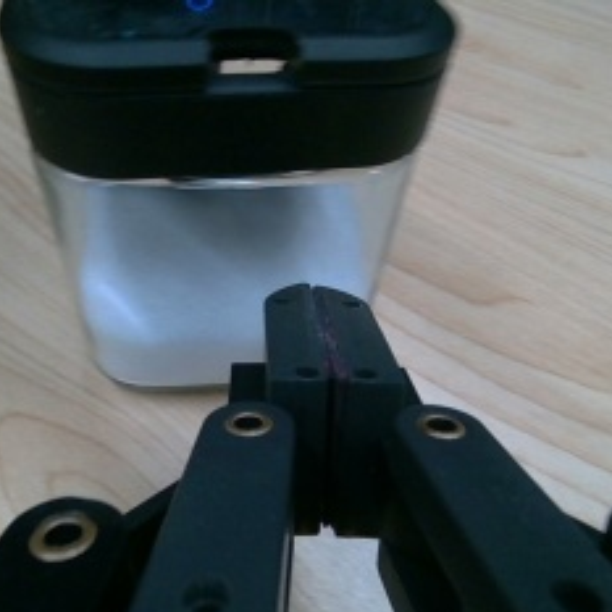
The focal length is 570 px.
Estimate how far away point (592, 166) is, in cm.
22.2
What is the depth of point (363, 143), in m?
0.09
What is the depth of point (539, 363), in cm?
15.6
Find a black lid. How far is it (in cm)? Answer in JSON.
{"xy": [140, 111], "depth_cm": 8.2}
